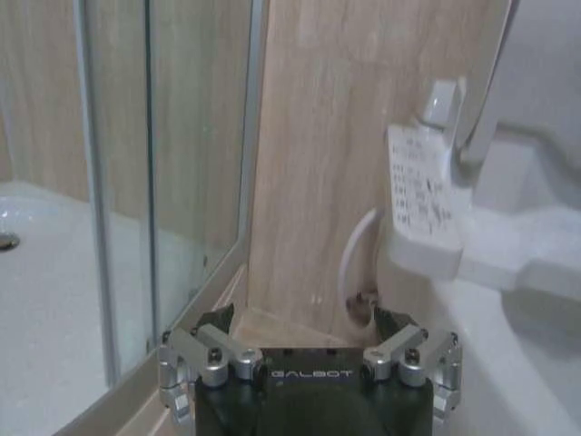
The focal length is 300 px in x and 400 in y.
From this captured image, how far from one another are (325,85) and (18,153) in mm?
885

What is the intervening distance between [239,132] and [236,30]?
6.45 inches

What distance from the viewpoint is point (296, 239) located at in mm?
774

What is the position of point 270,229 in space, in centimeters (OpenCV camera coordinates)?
(-5.0, 1.5, 76.9)

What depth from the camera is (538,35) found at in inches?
11.89

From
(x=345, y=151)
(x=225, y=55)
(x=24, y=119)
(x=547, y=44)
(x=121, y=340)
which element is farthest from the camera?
(x=24, y=119)

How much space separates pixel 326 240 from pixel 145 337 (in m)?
0.46

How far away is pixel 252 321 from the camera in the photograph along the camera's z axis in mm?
809

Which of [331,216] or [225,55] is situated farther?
[331,216]

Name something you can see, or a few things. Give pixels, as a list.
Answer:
- toilet [422, 204]

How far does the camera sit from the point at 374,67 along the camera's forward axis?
64.4 centimetres

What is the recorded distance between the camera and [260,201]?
2.469 feet

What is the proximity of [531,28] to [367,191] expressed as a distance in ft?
1.39

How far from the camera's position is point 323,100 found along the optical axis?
26.71 inches

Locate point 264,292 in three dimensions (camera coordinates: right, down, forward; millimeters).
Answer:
(-68, 146, 819)

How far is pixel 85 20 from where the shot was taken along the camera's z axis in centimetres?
29.5

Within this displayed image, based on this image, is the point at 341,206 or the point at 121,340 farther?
the point at 341,206

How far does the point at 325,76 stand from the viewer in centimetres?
67.0
